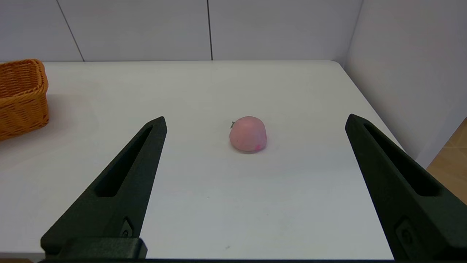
the peach near (248,134) grip opening (cm): 6.2
camera range to the basket near (22,95) (cm): 42.0
which farther the peach near (248,134) vs the counter near (219,204): peach
